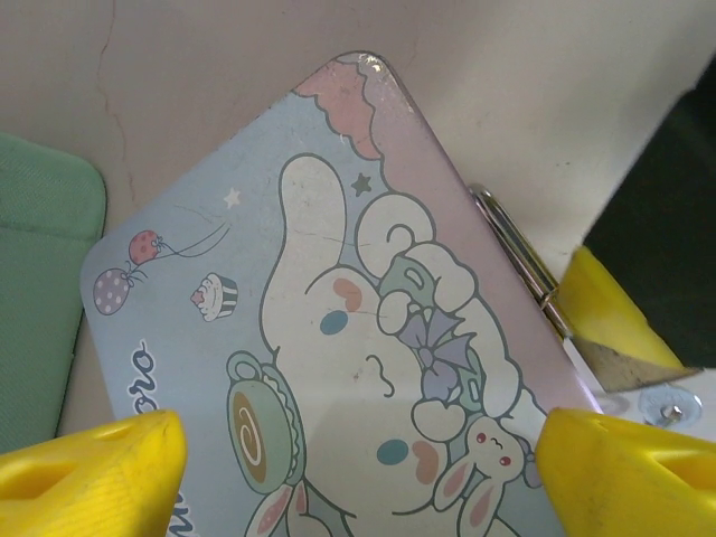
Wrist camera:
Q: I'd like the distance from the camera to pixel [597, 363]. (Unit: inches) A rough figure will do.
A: ~5 in.
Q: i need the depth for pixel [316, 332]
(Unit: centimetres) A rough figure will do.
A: ~11 cm.
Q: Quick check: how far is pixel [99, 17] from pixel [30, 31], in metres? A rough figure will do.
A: ~0.07 m.
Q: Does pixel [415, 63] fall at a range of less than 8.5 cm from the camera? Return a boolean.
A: False
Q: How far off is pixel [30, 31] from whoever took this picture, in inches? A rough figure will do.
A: ~12 in.
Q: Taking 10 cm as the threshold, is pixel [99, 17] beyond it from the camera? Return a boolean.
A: True
